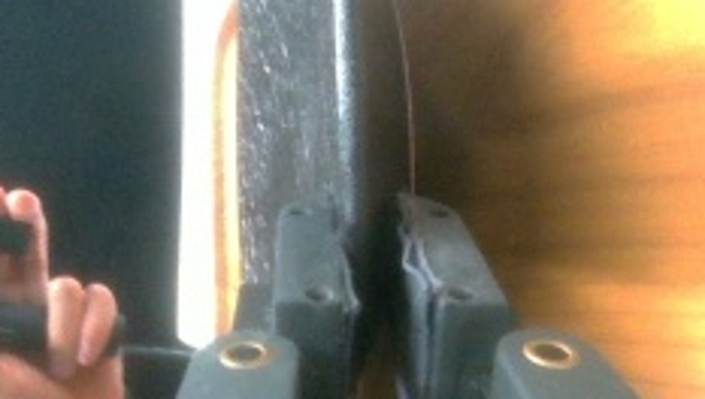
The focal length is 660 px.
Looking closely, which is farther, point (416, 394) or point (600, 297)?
point (600, 297)

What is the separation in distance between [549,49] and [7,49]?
122.2 cm

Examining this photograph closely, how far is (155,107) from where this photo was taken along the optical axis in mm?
1148

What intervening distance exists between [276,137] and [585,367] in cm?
11.1

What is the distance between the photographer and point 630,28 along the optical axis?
10.7cm

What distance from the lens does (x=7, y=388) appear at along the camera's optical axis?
0.966 ft

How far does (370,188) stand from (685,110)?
0.05 metres

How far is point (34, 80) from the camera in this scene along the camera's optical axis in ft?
3.71

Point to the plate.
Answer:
(301, 68)

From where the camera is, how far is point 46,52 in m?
1.14

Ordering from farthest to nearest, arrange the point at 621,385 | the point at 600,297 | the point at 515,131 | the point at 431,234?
the point at 515,131, the point at 600,297, the point at 431,234, the point at 621,385

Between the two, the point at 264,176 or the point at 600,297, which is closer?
the point at 600,297

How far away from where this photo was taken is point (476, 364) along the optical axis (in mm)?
75

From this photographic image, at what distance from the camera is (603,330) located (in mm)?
111

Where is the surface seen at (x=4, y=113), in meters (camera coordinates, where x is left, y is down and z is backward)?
(0.617, -0.153, -1.122)

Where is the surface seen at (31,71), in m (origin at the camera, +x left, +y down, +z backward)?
(0.572, -0.229, -1.132)

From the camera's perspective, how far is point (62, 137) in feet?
3.65

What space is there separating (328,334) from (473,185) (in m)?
0.08

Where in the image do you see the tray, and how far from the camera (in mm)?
(645, 143), 104 mm
